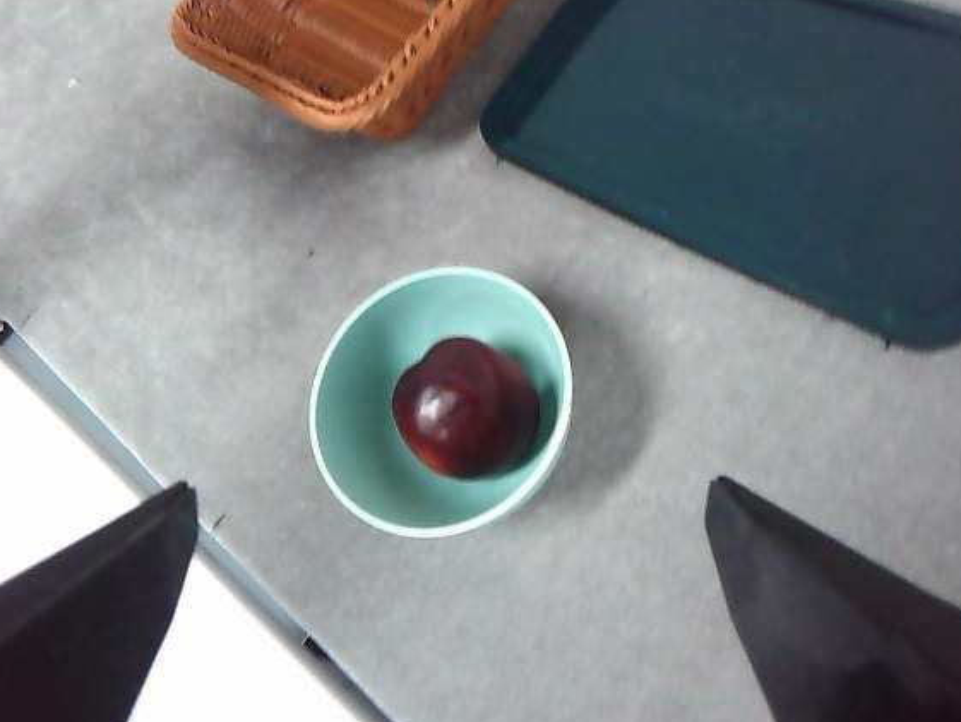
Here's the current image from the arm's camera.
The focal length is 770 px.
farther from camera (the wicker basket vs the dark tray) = wicker basket
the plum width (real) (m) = 0.06
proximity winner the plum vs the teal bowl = plum
